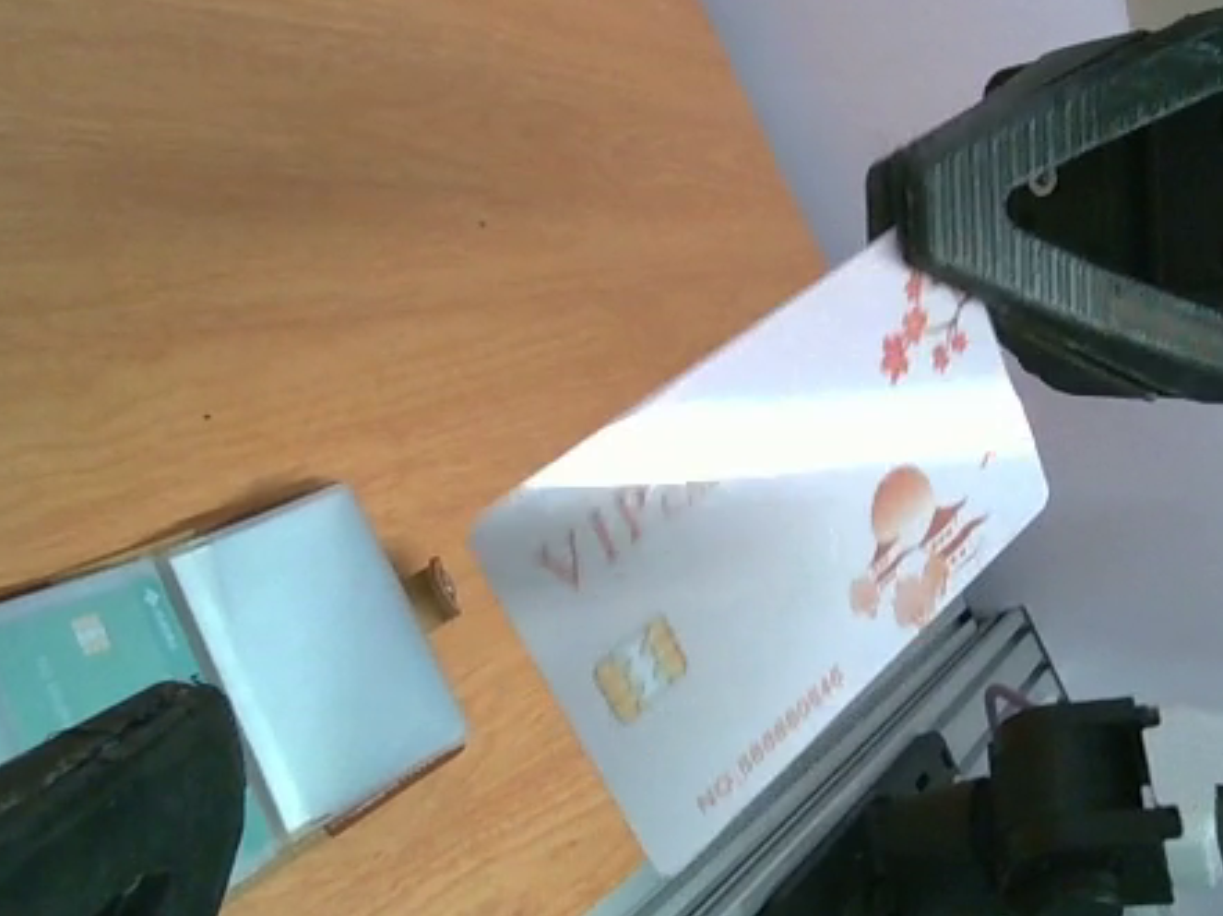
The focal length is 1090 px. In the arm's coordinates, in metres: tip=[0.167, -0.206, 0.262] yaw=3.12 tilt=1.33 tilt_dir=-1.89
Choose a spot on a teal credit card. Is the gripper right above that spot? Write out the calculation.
Teal credit card: pixel (70, 657)
Spot straight below the gripper: left of the image
Error right in the image ≈ 0.015 m
Error up in the image ≈ 0.092 m
Image right, in the arm's axes = (cos(yaw), sin(yaw)) = (cos(3.12), sin(3.12)) = (-1.000, 0.022)
Image up, in the arm's axes = (-sin(yaw), cos(yaw)) = (-0.022, -1.000)
Move = error right × image right + error up × image up = 0.015 × (-1.000, 0.022) + 0.092 × (-0.022, -1.000) = (-0.017, -0.092) m
Goal = tip + move = (0.167, -0.206) + (-0.017, -0.092) = (0.150, -0.298) m
Length of the move = √((-0.017)² + (-0.092)²) = 0.094 m
Lined up (within 0.02 m)? 0.094 ≥ 0.02, so no
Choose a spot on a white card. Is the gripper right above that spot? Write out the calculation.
White card: pixel (726, 560)
Spot straight below the gripper: left of the image
Error right in the image ≈ 0.018 m
Error up in the image ≈ 0.034 m
Image right, in the arm's axes = (cos(yaw), sin(yaw)) = (cos(3.12), sin(3.12)) = (-1.000, 0.022)
Image up, in the arm's axes = (-sin(yaw), cos(yaw)) = (-0.022, -1.000)
Move = error right × image right + error up × image up = 0.018 × (-1.000, 0.022) + 0.034 × (-0.022, -1.000) = (-0.019, -0.034) m
Goal = tip + move = (0.167, -0.206) + (-0.019, -0.034) = (0.148, -0.240) m
Length of the move = √((-0.019)² + (-0.034)²) = 0.039 m
Lined up (within 0.02 m)? 0.039 ≥ 0.02, so no
